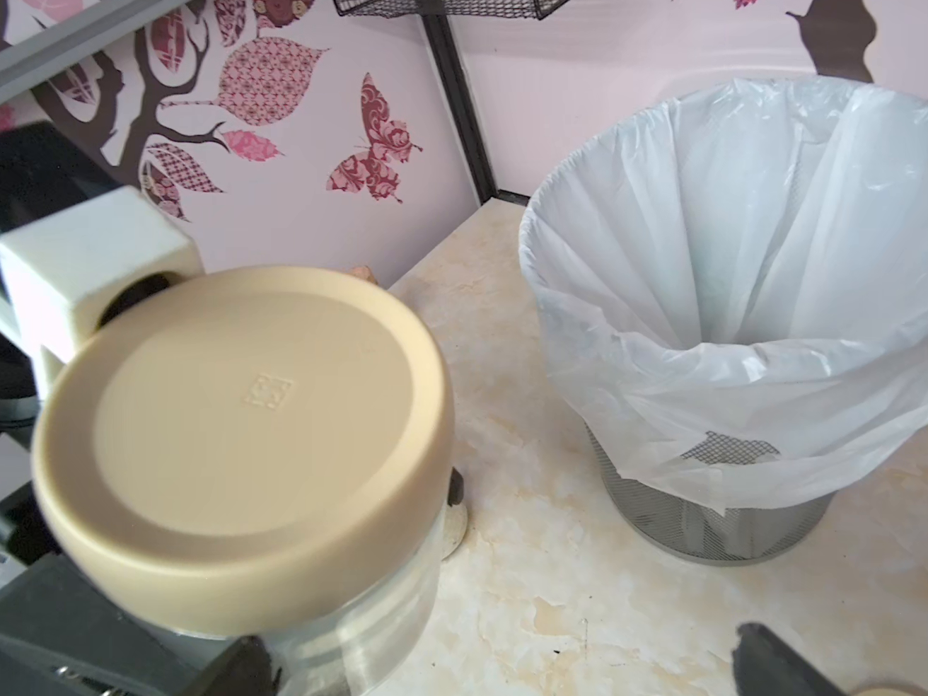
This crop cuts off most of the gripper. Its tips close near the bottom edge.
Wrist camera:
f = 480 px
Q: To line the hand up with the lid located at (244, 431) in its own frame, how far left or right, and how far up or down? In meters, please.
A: 0.053 meters to the left; 0.038 meters up
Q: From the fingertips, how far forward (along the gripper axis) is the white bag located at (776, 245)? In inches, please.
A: About 13.2 inches
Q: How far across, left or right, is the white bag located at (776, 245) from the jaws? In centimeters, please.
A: 22.1 centimeters to the right
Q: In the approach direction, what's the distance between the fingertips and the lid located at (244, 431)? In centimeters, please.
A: About 1.9 centimeters
